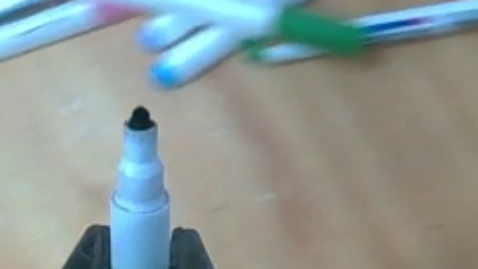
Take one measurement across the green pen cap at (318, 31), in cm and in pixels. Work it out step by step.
True span ≈ 3.0 cm
Endpoints: (279, 20), (364, 44)
Apparent span = sqrt((364 - 279)^2 + (44 - 20)^2) = 88 px
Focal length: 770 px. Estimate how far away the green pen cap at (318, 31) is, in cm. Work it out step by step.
Depth = focal length * true span / apparent span = 770 * 3.0 / 88 = 26.2 cm
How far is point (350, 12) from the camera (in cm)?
27.9
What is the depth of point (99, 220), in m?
0.296
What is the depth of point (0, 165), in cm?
30.5
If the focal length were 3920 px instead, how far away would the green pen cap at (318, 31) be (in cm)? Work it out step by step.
Depth = focal length * true span / apparent span = 3920 * 3.0 / 88 = 133.6 cm
